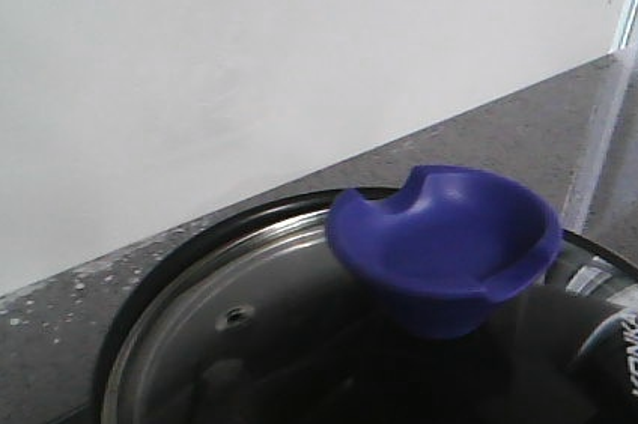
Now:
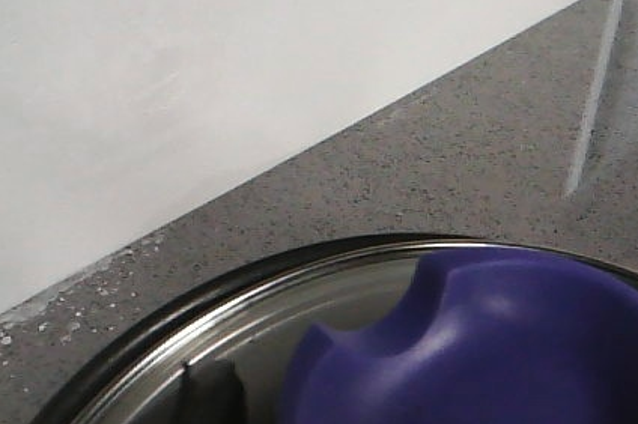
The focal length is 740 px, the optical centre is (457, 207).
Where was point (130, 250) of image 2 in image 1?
[181, 229]
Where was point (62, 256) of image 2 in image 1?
[130, 225]
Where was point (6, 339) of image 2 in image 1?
[80, 284]
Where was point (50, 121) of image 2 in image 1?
[138, 114]
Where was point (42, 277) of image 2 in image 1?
[113, 240]
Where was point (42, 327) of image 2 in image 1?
[109, 278]
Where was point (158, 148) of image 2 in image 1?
[213, 147]
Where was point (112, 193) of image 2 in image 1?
[174, 179]
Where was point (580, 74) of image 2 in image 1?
[566, 126]
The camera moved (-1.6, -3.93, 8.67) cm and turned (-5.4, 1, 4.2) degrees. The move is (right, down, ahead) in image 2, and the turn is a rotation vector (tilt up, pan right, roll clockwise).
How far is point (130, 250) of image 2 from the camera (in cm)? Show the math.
Match in image 1: (181, 229)
Lens distortion: small
With the camera's turn undone = (181, 229) rotated by (5.4, -1, -4.2) degrees = (166, 180)
Disparity in y = 180 - 250 = -70 px
Pixels from centre = 180 - 207 = -27 px
Depth = (focal length · move down - pixels from centre · move ahead) / disparity = (740 · (-3.93) - (-27) · 8.67) / (-70) = (-2908.2 - (-234.09)) / (-70) = -2674.11 / (-70) = 38.2 cm
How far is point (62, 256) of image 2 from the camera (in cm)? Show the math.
Match in image 1: (130, 225)
Lens distortion: small
With the camera's turn undone = (130, 225) rotated by (5.4, -1, -4.2) degrees = (114, 180)
Disparity in y = 180 - 256 = -76 px
Pixels from centre = 180 - 207 = -27 px
Depth = (focal length · move down - pixels from centre · move ahead) / disparity = (740 · (-3.93) - (-27) · 8.67) / (-76) = (-2908.2 - (-234.09)) / (-76) = -2674.11 / (-76) = 35.2 cm
